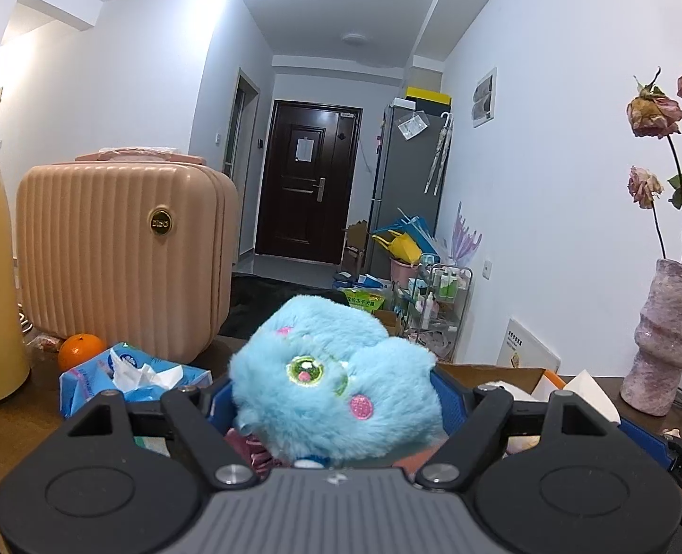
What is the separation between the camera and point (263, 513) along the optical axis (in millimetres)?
47

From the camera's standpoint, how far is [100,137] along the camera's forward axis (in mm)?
2280

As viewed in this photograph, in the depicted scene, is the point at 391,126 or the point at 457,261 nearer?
the point at 457,261

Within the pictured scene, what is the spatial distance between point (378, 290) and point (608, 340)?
2.00 m

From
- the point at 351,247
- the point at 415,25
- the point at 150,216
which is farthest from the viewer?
the point at 351,247

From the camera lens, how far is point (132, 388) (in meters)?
0.25

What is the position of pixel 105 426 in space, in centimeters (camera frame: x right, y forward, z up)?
(-6.7, 7.7, -4.2)

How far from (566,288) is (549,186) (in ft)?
1.42

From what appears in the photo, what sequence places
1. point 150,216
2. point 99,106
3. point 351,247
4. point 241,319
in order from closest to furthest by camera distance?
point 150,216 < point 241,319 < point 99,106 < point 351,247

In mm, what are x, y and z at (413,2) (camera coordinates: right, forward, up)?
(616, 2278, 2324)

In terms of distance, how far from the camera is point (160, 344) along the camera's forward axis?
0.36 m

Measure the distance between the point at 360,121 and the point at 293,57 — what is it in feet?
4.13

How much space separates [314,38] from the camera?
3339 millimetres

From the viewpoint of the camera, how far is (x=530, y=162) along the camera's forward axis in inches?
53.28

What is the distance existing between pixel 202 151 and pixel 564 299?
2.70 m

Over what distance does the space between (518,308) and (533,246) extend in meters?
0.27

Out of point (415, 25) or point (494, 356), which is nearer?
point (494, 356)

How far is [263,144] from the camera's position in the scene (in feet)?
14.20

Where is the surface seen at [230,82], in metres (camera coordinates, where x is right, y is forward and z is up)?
(-1.023, 2.824, 1.810)

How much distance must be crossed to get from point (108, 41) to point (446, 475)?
3.61 meters

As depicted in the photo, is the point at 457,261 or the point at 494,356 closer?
the point at 494,356

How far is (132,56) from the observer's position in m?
2.14

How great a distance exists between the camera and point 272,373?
4.64 inches
